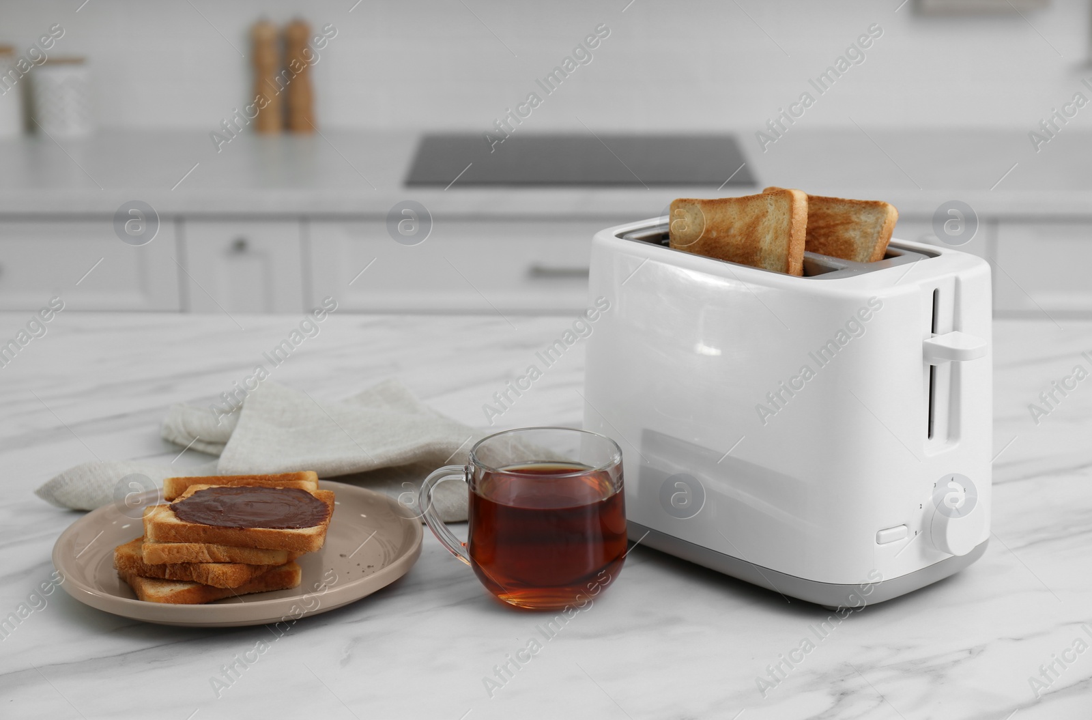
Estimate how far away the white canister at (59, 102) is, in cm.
418.6
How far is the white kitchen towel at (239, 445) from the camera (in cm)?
177.5
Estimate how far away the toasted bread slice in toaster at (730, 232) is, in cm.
164.3
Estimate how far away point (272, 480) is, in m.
1.648
